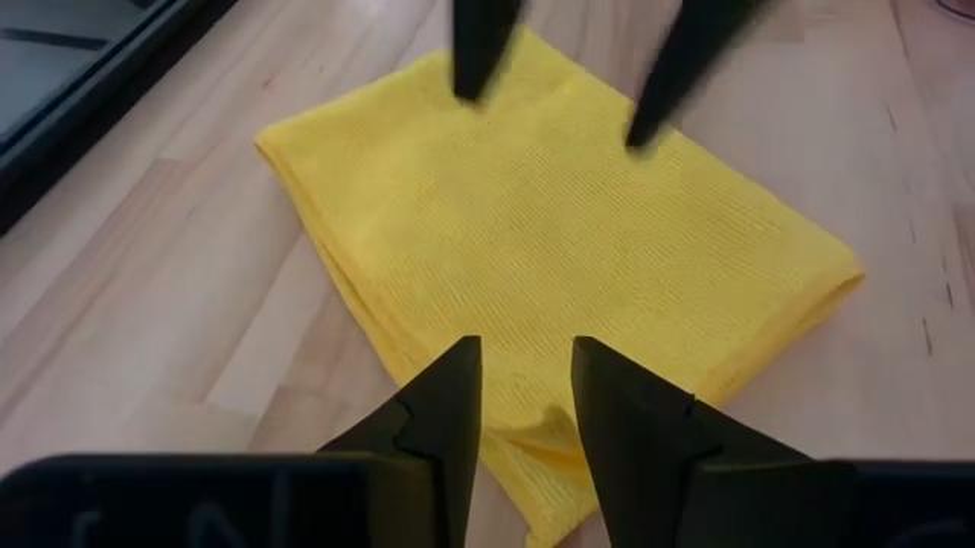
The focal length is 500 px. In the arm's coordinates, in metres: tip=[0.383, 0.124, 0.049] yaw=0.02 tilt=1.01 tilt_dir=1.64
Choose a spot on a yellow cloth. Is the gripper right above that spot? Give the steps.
Yellow cloth: pixel (498, 230)
Spot straight below the gripper: (538, 433)
Gap right in the picture ≈ -0.010 m
Gap up in the picture ≈ 0.078 m
Picture right, in the arm's axes = (cos(yaw), sin(yaw)) = (cos(0.02), sin(0.02)) = (1.000, 0.020)
Picture up, in the arm's axes = (-sin(yaw), cos(yaw)) = (-0.020, 1.000)
Move = gap right × picture right + gap up × picture up = -0.010 × (1.000, 0.020) + 0.078 × (-0.020, 1.000) = (-0.012, 0.078) m
Target = tip + move = (0.383, 0.124) + (-0.012, 0.078) = (0.371, 0.202) m
Length of the move = √((-0.012)² + 0.078²) = 0.079 m
Lined up (within 0.02 m)? 0.079 ≥ 0.02, so no
